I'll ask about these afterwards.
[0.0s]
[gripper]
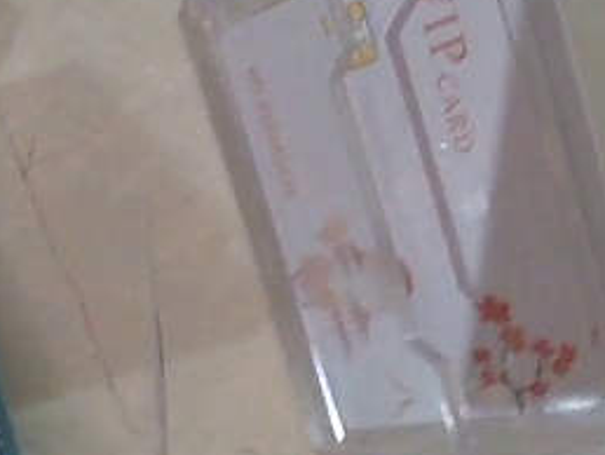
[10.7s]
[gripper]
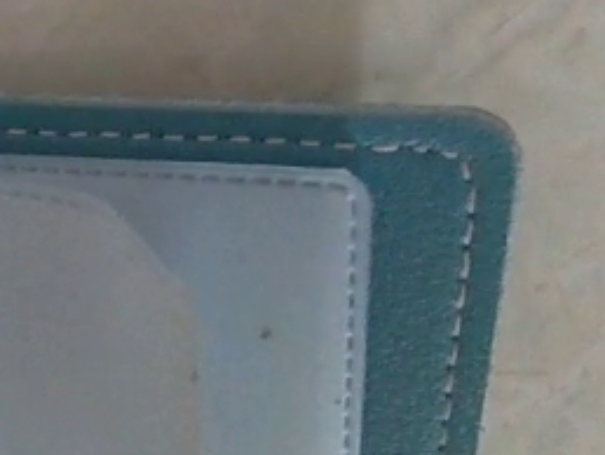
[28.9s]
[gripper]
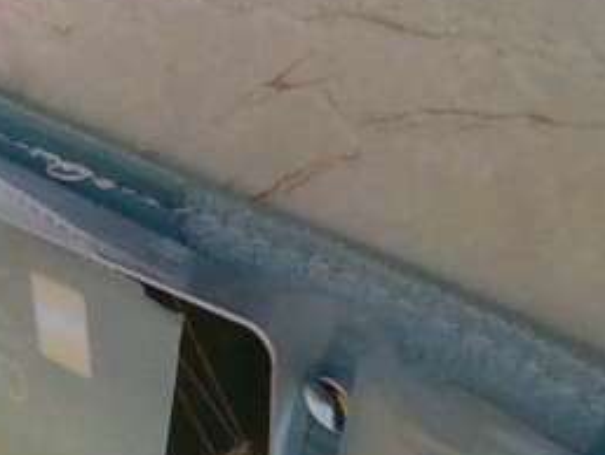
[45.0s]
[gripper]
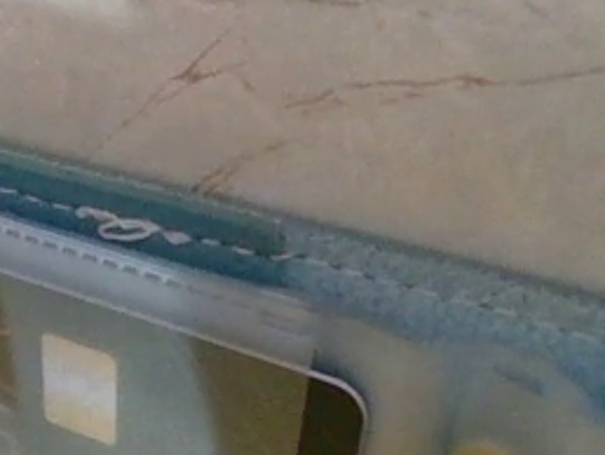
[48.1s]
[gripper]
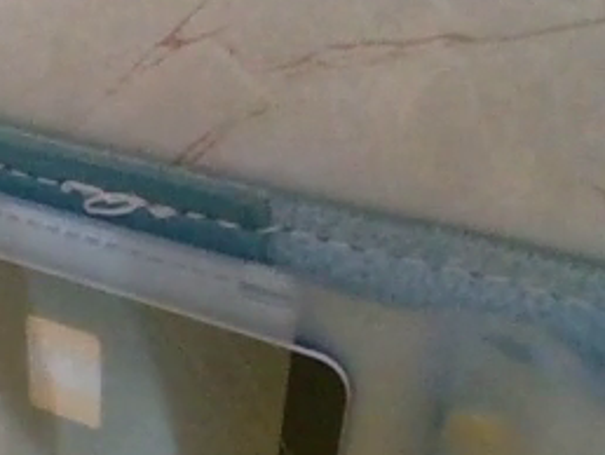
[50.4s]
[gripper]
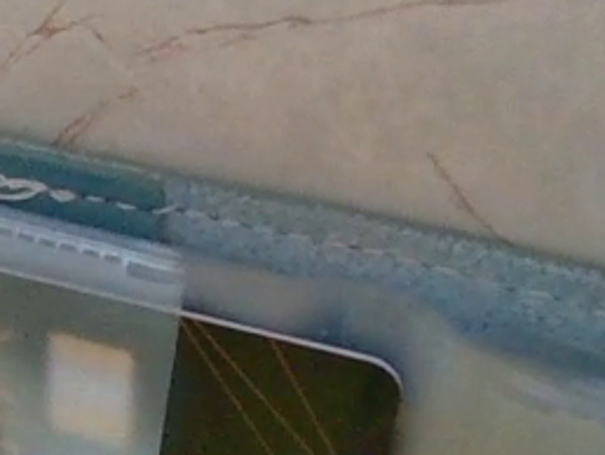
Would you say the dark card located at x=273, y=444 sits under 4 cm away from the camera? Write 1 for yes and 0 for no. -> 0
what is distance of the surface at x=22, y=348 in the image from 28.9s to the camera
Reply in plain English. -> 10.5 cm, roughly.
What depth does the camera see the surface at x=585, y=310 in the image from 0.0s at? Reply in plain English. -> The camera is 16.4 cm from the surface at x=585, y=310 in the image from 0.0s.
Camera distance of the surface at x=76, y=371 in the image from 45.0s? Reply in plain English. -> About 8.8 cm from the camera.
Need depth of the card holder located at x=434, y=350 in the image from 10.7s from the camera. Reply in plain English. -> Somewhere near 10.3 cm.
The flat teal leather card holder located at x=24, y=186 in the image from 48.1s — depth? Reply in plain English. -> It's 8.5 cm away.
